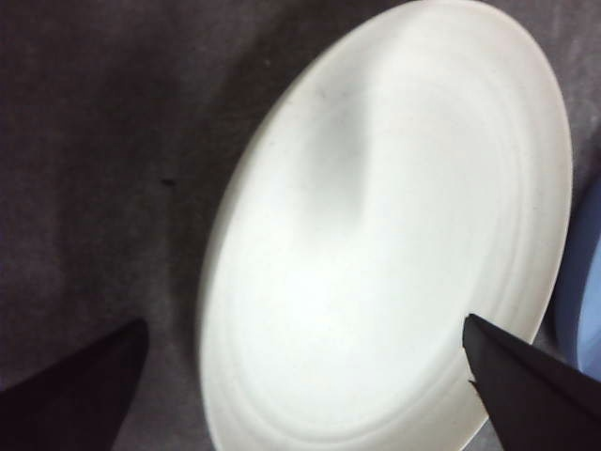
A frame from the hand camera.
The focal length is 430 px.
* **measured fingertip distance to the white plate @ column 375, row 244:** 0.066 metres.
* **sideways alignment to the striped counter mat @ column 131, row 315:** Not in this picture.
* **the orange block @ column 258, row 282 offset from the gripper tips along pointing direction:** No orange block in this image.
